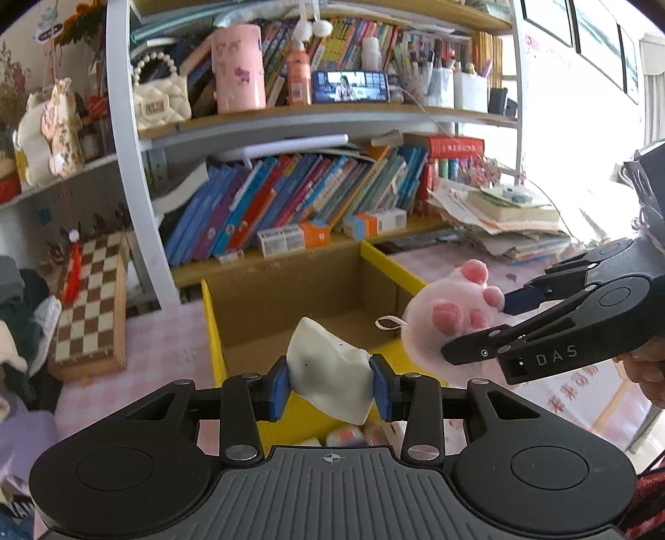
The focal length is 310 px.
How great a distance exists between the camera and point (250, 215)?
61.4 cm

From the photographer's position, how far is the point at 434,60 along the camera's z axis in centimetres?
50.2

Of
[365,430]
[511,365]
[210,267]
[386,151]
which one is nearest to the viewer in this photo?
[511,365]

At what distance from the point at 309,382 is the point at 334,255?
1.060ft

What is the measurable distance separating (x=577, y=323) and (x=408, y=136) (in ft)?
2.759

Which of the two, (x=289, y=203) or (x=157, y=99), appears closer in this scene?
(x=157, y=99)

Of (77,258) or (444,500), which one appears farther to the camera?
(77,258)

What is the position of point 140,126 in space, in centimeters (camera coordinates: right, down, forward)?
(-32.5, -26.9, 39.7)

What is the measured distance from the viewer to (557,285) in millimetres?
184

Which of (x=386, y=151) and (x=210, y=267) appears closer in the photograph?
(x=210, y=267)

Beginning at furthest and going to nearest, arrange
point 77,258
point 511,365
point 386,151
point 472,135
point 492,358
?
point 472,135 > point 386,151 > point 77,258 > point 492,358 > point 511,365

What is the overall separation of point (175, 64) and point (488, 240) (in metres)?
0.716

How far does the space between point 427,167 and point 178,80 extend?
0.599 metres

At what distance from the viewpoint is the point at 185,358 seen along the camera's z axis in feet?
1.370

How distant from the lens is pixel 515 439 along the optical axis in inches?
2.27

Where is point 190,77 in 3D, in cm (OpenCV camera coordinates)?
(-26.3, -38.5, 42.9)

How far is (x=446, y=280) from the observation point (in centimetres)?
21.4

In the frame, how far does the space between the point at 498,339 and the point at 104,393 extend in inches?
19.10

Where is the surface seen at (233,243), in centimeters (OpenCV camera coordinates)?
(-20.9, -9.1, 62.3)

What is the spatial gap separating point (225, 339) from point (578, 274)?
0.425m

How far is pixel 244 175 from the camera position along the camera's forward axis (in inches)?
22.65

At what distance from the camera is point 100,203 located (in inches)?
24.54

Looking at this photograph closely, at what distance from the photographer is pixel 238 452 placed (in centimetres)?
6.0
